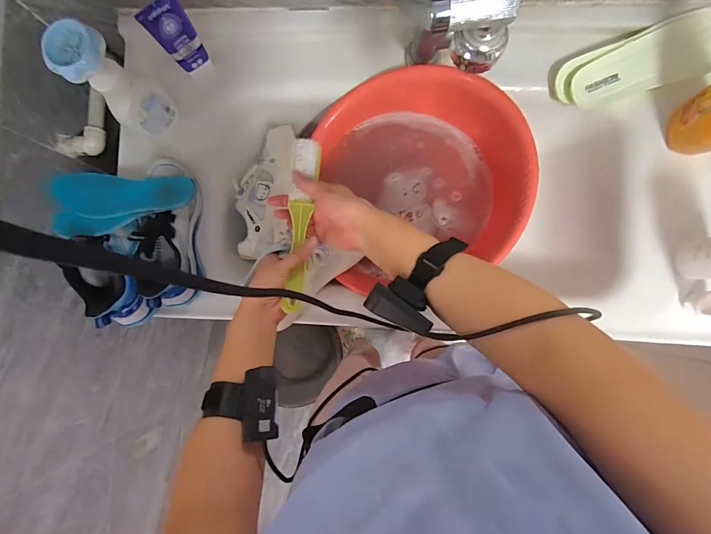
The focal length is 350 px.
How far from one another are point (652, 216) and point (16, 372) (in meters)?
1.07

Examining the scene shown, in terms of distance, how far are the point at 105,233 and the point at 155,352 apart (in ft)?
1.98

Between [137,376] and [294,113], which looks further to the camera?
[137,376]

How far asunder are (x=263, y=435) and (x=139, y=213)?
382mm

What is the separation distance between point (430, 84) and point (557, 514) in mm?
581

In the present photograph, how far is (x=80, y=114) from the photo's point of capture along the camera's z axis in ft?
2.24

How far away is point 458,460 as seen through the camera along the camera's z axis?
0.26 meters

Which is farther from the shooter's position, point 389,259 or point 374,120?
point 374,120

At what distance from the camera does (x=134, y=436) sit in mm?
899

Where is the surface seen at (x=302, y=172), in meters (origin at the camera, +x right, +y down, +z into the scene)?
(-0.068, -0.119, 0.447)

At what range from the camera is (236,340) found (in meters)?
0.40

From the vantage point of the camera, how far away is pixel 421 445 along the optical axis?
0.921ft

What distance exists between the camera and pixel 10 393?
1.858 feet

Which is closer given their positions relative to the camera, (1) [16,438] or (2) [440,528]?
(2) [440,528]

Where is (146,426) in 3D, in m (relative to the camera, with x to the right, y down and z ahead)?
(-0.590, 0.450, 0.956)

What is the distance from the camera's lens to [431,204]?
0.61m

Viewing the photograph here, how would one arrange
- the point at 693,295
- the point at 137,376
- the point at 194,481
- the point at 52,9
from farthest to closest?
the point at 137,376 > the point at 52,9 > the point at 693,295 > the point at 194,481

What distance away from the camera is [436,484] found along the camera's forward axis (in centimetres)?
24.1

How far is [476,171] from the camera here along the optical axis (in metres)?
0.61

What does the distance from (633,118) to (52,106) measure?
1.00m

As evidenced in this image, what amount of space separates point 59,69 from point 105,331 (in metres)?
0.59

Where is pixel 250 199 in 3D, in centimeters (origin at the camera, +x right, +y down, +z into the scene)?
(-17.7, -11.3, 58.5)

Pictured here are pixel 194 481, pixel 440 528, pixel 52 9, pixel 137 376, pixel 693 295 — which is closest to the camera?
pixel 440 528
